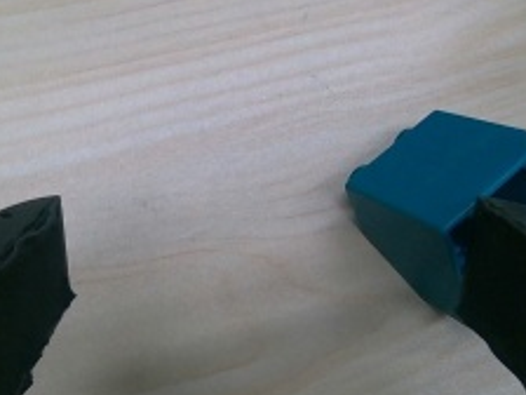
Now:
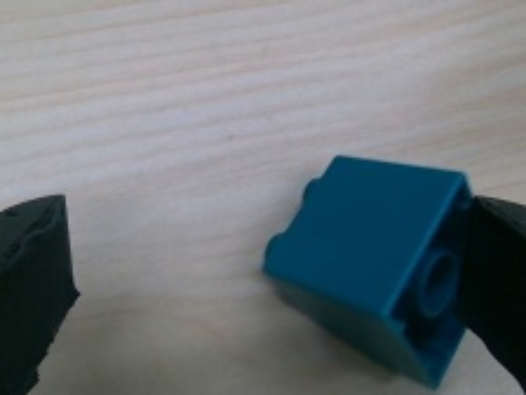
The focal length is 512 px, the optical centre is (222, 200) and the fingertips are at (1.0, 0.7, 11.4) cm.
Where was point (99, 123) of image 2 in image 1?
[161, 88]
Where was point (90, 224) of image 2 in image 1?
[161, 177]
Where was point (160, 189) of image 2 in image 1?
[221, 143]
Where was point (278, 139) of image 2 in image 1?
[323, 95]
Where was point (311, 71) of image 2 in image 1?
[349, 32]
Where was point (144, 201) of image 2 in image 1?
[207, 154]
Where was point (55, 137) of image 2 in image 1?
[123, 103]
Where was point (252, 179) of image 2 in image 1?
[303, 131]
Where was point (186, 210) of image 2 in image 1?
[246, 161]
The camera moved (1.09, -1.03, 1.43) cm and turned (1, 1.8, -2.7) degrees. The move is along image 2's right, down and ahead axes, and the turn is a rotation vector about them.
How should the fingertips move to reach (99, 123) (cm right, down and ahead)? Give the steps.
Same point in image 1: (161, 88)
Lens distortion: small
Without the rotation = (161, 88) rotated by (-1, -1.8, 2.7) degrees = (150, 94)
Parallax in x = 150 - 99 = 51 px
Pixels from centre = 150 - 222 = -72 px
Depth = (focal length × move right - pixels from centre × move ahead) / parallax = (512 × 1.09 - (-72) × 1.43) / 51 = (558.08 - (-102.96)) / 51 = 661.04 / 51 = 13.0 cm
Right of the camera = (x - centre x) × depth / focal length = (99 - 222) × 13.0 / 512 = -3.1 cm
Down from the camera = (y - centre y) × depth / focal length = (123 - 200) × 13.0 / 512 = -2.0 cm
Offset = (right, down, depth) - fingertips = (-3.1, -2.0, 13.0) - (1.0, 0.7, 11.4) = (-4.1, -2.7, 1.6) cm
Would the fingertips close on that exact spot? no
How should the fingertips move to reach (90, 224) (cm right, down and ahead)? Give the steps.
Same point in image 1: (161, 177)
Lens distortion: small
Without the rotation = (161, 177) rotated by (-1, -1.8, 2.7) degrees = (146, 183)
Parallax in x = 146 - 90 = 56 px
Pixels from centre = 146 - 222 = -76 px
Depth = (focal length × move right - pixels from centre × move ahead) / parallax = (512 × 1.09 - (-76) × 1.43) / 56 = (558.08 - (-108.68)) / 56 = 666.76 / 56 = 11.9 cm
Right of the camera = (x - centre x) × depth / focal length = (90 - 222) × 11.9 / 512 = -3.1 cm
Down from the camera = (y - centre y) × depth / focal length = (224 - 200) × 11.9 / 512 = 0.6 cm
Offset = (right, down, depth) - fingertips = (-3.1, 0.6, 11.9) - (1.0, 0.7, 11.4) = (-4.1, -0.1, 0.5) cm
Would the fingertips close on that exact spot? maybe
